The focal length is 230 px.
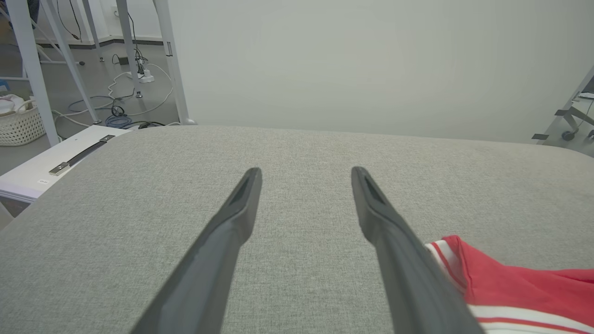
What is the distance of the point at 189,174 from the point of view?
302 millimetres

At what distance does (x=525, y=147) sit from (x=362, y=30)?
0.46 m

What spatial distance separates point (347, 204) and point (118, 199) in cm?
27.5

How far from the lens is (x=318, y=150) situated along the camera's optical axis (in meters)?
0.38

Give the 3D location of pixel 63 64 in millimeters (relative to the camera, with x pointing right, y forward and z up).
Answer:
(-2012, 1857, 817)

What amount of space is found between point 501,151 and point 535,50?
0.39 metres

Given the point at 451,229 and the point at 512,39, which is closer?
the point at 451,229

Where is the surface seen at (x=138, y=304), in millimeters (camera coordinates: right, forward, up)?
(-127, 176, -118)

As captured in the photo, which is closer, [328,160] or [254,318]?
[254,318]

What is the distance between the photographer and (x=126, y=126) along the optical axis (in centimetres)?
107.6

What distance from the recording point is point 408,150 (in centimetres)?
39.8

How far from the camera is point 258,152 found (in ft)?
1.16

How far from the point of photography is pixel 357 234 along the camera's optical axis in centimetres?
24.1

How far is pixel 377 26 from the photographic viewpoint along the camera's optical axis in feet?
1.78

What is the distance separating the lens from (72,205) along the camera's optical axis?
256 millimetres

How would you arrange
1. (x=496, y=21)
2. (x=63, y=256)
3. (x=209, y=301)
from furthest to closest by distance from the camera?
(x=496, y=21) → (x=63, y=256) → (x=209, y=301)

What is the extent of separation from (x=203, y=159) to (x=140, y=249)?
148 mm

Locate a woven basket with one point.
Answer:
(18, 122)
